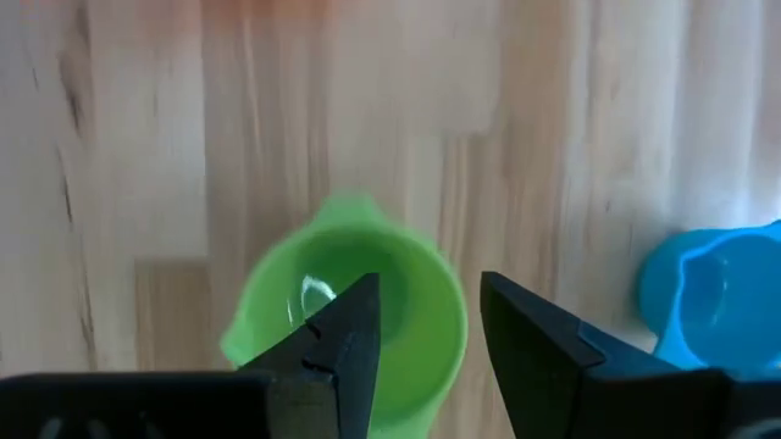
**Question:** If I tell you to grab whichever is farther right in the image, which do you take, the light blue cup at pixel (709, 287) or the green cup at pixel (413, 309)?
**Answer:** the light blue cup

**Question:** For someone standing opposite the camera and facing it, is the green cup at pixel (413, 309) to their right or left of the light blue cup at pixel (709, 287)?
**Answer:** right

